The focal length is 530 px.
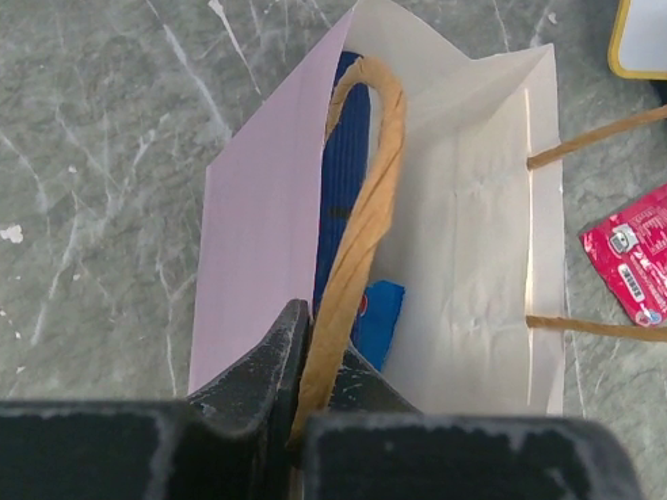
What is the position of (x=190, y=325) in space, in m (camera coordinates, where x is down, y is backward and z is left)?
(0.048, -0.338, 0.091)

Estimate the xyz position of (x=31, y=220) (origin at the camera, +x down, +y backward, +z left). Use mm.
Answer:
(-19, -329, 187)

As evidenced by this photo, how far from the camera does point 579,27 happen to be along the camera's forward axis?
1.460 feet

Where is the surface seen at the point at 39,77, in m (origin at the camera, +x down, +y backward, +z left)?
(-0.112, -0.345, 0.191)

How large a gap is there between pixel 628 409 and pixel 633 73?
0.852 ft

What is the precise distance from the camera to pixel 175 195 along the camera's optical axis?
0.350 meters

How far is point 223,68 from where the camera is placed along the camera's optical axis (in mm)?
372

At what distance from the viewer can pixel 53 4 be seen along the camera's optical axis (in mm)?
355

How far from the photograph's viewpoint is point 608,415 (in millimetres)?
388

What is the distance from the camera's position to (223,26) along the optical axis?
377 mm

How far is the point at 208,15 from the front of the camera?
0.377 meters

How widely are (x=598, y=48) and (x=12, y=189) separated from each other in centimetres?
46.0

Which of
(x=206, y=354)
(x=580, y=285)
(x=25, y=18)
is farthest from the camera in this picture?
(x=580, y=285)

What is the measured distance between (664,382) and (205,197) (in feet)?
1.216

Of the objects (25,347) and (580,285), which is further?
(580,285)

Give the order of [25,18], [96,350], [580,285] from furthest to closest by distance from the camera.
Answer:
[580,285], [25,18], [96,350]

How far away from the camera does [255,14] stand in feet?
1.261

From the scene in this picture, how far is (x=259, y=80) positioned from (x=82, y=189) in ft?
0.461

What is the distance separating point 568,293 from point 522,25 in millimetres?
221

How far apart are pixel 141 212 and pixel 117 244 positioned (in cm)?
2.6

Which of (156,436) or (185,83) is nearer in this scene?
(156,436)

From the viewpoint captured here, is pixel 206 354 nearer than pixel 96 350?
Yes

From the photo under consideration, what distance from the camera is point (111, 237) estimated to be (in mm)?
337
